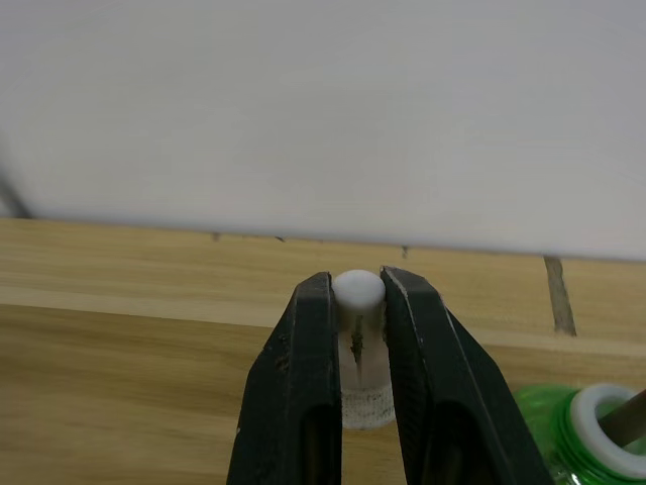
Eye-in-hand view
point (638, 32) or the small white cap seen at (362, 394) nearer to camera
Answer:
the small white cap seen at (362, 394)
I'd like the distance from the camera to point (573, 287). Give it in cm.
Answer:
~17.3 cm
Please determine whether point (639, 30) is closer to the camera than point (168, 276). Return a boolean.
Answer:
true
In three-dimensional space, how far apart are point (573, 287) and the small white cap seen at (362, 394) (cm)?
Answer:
~12.8 cm
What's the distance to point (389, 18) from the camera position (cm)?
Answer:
~13.4 cm
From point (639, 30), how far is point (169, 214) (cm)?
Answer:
~21.4 cm
